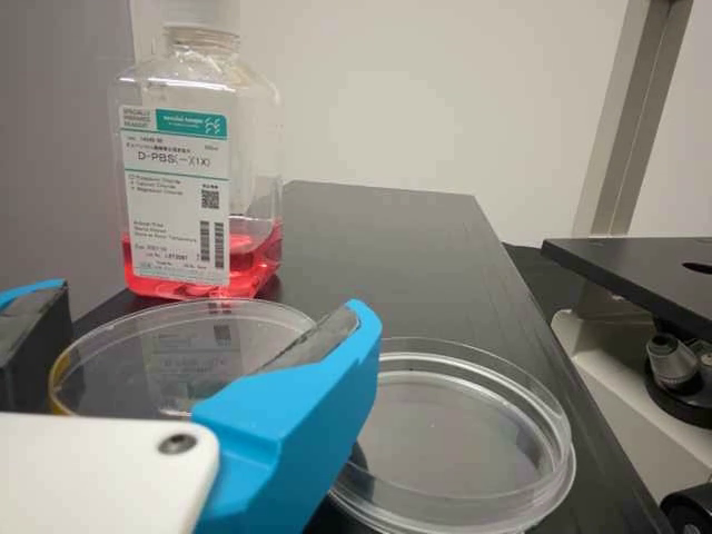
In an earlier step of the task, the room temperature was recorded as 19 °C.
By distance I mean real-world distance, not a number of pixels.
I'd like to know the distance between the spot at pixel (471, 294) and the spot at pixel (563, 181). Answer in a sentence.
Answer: Measured point to point, the spot at pixel (471, 294) and the spot at pixel (563, 181) are 813 mm apart.
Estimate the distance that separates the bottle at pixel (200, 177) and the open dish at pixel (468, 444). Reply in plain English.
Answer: Straight-line distance, the bottle at pixel (200, 177) to the open dish at pixel (468, 444): 174 mm.
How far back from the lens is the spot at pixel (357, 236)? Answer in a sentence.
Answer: The estimated depth of the spot at pixel (357, 236) from the camera is 422 mm.
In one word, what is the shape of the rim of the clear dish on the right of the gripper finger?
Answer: Circular
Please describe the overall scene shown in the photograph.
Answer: The photograph shows a laboratory setting with transparent round dishes and a labelled bottle resting on a dark surface. Parts of a gripper appear in the foreground, and what appears to be a microscope is partly visible at the right edge.
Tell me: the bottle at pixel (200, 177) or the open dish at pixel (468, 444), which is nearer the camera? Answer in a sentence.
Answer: Depth-wise, of the bottle at pixel (200, 177) and the open dish at pixel (468, 444), the nearer is the open dish.
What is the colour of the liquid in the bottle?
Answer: Pinkish red
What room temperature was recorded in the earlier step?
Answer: 19 °C
